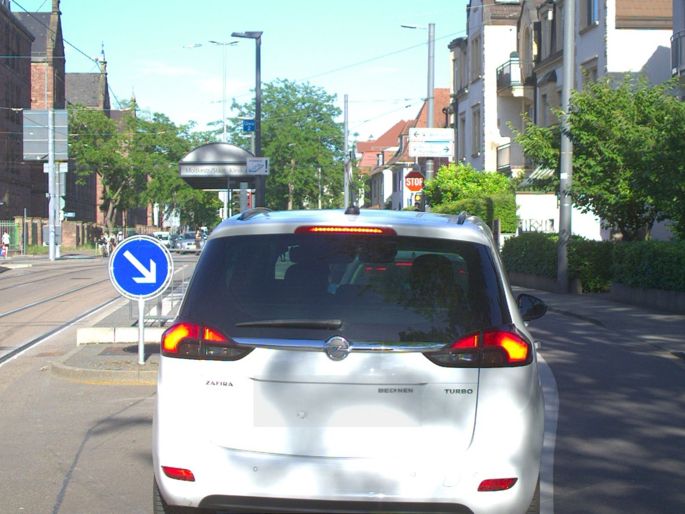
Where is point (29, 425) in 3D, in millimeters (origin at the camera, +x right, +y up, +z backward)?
(-2460, -1318, -11493)

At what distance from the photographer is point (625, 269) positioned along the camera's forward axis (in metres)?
34.2

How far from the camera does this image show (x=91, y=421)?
1167 centimetres

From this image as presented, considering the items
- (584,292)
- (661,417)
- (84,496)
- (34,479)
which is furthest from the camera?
(584,292)

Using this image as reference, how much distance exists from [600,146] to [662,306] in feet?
24.1

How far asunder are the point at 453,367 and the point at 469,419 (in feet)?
0.76

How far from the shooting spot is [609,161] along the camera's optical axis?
3476 centimetres

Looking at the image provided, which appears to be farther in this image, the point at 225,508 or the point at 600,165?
the point at 600,165

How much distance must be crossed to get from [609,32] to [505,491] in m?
46.4

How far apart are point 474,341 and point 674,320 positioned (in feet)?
63.2

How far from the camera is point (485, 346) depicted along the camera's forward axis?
626 cm

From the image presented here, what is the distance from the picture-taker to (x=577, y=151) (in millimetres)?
34650

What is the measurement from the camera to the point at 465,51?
7593 cm

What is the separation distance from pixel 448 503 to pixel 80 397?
7.59 metres

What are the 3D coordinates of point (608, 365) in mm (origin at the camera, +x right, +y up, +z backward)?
(3160, -1275, -17495)

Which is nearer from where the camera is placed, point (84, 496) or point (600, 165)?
point (84, 496)

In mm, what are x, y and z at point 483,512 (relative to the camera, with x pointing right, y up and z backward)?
(591, -1064, -6176)

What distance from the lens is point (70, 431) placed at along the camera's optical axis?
11.1 metres

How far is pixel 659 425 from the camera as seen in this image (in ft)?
40.5

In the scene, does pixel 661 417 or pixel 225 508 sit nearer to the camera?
pixel 225 508

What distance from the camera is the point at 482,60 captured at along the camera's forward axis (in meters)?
71.1

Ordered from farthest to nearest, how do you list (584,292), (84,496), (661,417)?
1. (584,292)
2. (661,417)
3. (84,496)

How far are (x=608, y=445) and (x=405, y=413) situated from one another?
16.6 ft
